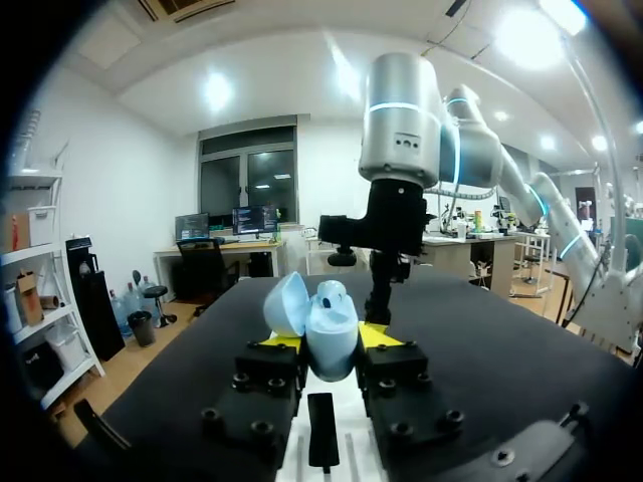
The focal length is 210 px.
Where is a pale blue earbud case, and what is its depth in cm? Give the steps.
Location: (324, 325)
Edge pixels: (305, 331), (358, 331)
Apparent size = 358 - 305 = 53 px
True size ≈ 2.4 cm
Distance = focal length * true size / apparent size = 210 * 2.4 / 53 = 9.5 cm
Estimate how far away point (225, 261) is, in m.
2.069
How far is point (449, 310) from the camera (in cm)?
35.1
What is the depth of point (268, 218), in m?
2.348
